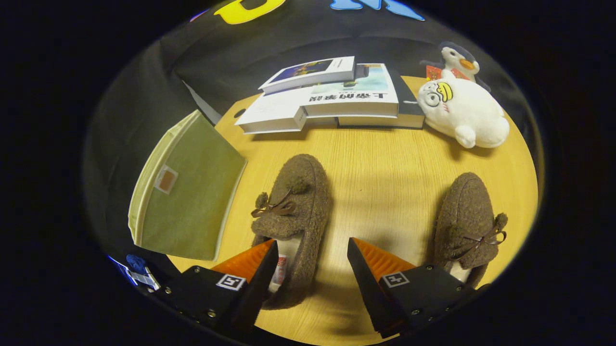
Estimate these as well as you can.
From the lens, the spot at (343, 203) is about 217 mm away.
From where the picture was taken, the green fabric storage box at (189, 192) is about 199 mm away.
Seen from the camera, the round wooden table at (385, 168) lies at a depth of 221 mm.
The straight-line distance between the green fabric storage box at (189, 192) and the round wooden table at (385, 168) is 315 mm.
